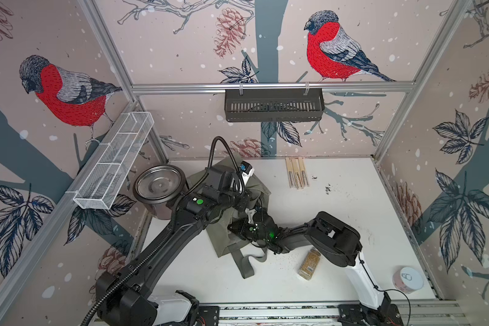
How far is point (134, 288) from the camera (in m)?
0.397
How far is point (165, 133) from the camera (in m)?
1.152
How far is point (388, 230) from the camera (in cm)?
95.6
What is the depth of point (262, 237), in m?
0.822
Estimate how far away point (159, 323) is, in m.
0.530
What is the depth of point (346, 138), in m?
1.192
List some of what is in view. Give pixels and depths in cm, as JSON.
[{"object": "aluminium mounting rail", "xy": [419, 316], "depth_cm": 76.3}, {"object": "white round tin can", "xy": [405, 280], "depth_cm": 77.4}, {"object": "white wire mesh basket", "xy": [122, 147], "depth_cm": 84.5}]
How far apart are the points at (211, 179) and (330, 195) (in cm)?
69.8
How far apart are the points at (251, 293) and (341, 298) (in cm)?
32.1
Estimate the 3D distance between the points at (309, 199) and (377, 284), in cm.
48.8
